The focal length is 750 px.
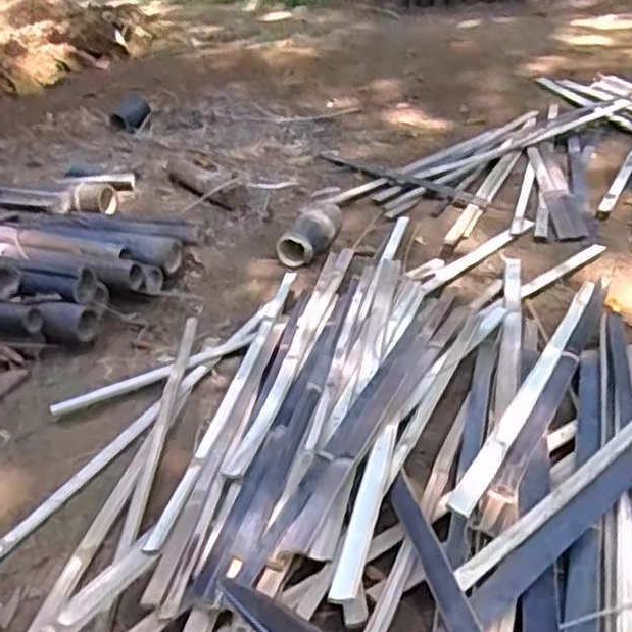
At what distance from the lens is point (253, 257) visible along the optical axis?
2.051 metres

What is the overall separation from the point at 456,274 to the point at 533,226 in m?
0.320

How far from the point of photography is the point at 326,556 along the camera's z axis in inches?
37.51

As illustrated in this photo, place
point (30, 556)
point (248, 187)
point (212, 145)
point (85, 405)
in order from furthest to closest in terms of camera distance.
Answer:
point (212, 145) > point (248, 187) > point (85, 405) > point (30, 556)

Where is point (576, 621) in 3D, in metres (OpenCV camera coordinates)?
(0.287, 0.336, 0.834)

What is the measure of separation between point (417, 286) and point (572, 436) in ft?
1.848

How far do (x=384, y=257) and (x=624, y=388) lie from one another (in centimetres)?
67.6

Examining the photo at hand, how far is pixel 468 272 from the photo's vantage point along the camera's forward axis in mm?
1700

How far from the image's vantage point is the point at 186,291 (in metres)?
1.851

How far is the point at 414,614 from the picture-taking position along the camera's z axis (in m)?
0.915

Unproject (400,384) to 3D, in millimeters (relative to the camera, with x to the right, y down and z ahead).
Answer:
(142, 115, 1263)

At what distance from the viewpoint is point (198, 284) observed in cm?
187.0

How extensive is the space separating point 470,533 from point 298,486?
236mm

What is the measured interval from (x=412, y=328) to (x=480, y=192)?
2.601 feet

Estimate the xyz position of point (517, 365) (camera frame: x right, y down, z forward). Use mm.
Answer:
(355, 86, 1326)

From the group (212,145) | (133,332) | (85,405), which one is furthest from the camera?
(212,145)

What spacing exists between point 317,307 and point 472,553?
0.750 metres

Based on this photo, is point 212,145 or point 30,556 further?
point 212,145

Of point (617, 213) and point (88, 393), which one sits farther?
point (617, 213)

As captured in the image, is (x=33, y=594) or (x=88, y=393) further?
(x=88, y=393)

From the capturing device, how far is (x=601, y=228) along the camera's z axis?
1.822 m

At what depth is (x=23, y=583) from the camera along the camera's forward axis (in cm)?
106.1

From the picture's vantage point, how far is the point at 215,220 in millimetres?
2211
